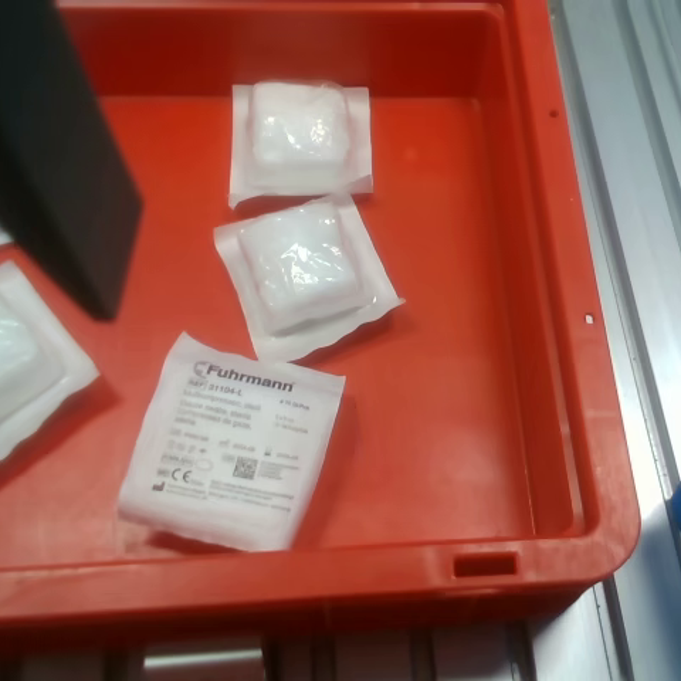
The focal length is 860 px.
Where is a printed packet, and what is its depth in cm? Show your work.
Pixel: (236, 437)
Opposite edges: (203, 541), (255, 361)
Apparent size = √((255 - 203)² + (541 - 361)²) = 187 px
True size ≈ 7.6 cm
Depth = focal length × true size / apparent size = 860 × 7.6 / 187 = 35.0 cm
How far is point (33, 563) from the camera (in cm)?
35.0
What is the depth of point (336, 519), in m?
0.369
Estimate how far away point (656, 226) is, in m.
0.456
